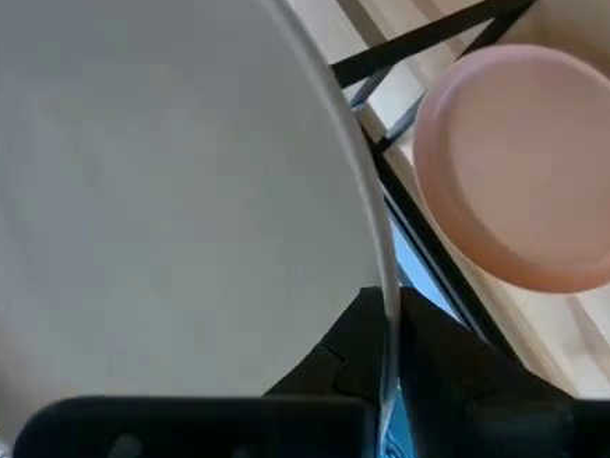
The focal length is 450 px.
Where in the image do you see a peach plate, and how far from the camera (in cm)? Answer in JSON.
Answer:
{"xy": [539, 164], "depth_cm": 30.6}

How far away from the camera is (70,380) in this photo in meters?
0.179

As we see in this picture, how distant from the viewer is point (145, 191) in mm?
142

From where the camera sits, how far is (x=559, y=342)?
0.361 m

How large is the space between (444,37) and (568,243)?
0.194 meters

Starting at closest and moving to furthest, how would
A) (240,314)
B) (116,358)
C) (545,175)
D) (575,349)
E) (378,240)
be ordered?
(378,240)
(240,314)
(116,358)
(545,175)
(575,349)

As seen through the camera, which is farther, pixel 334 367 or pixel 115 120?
pixel 115 120

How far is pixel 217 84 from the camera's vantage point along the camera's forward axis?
113 millimetres

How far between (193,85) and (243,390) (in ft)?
0.308

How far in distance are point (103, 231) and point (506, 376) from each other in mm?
135

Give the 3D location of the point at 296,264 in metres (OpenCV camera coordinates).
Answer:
(-0.002, 0.009, 0.120)

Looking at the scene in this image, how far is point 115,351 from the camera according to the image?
0.561 ft

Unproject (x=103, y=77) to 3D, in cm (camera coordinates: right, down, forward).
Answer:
(-5.5, -4.2, 13.0)

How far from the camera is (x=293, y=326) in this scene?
12.8cm

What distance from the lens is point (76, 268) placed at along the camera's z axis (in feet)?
0.552

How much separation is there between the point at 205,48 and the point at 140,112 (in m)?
0.032

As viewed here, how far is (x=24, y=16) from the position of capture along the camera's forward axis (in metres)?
0.131

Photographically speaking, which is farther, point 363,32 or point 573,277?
point 573,277
